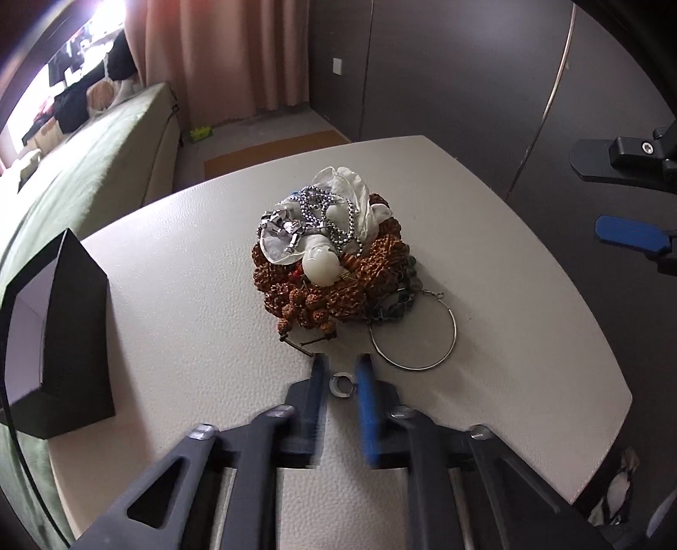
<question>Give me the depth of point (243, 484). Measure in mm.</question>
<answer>46 millimetres</answer>
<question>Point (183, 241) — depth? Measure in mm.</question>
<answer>167 millimetres</answer>
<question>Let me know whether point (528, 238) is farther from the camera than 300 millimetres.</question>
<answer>no</answer>
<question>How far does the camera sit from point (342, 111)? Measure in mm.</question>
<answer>1048 millimetres</answer>
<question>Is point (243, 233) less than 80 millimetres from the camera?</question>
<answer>no</answer>
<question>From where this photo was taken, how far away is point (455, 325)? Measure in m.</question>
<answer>0.138 metres</answer>
